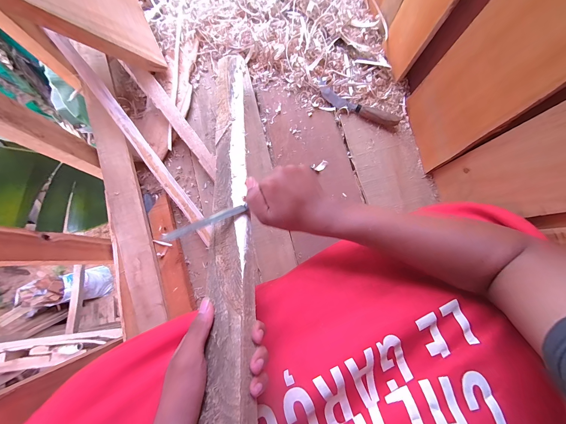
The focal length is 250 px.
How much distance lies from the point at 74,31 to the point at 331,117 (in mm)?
500

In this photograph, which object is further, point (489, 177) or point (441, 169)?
point (441, 169)

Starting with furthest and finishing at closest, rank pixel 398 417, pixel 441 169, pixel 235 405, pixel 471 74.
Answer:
pixel 441 169
pixel 471 74
pixel 398 417
pixel 235 405

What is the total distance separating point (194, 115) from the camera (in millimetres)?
587

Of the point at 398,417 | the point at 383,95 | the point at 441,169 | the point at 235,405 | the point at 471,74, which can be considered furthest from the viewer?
the point at 383,95

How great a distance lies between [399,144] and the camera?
22.46 inches

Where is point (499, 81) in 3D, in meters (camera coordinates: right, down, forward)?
(0.315, -0.190, 0.359)

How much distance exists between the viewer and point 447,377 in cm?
27.4

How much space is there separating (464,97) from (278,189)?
1.205 feet

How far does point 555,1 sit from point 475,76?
11.5 cm

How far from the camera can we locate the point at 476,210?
37.4 centimetres

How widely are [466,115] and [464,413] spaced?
427 millimetres

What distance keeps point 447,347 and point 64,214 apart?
1.147m

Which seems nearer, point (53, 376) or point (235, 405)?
point (235, 405)

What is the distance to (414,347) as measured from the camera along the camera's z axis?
32.0cm

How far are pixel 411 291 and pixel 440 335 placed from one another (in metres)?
0.062

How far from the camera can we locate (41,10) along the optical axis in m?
0.366

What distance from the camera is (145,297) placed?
1.525 feet

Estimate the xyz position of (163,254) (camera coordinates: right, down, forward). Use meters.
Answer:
(-0.242, 0.086, 0.499)

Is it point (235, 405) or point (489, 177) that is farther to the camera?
point (489, 177)

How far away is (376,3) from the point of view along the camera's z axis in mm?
578

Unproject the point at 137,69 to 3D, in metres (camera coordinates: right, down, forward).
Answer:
(-0.317, -0.311, 0.539)

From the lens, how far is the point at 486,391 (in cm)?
27.2
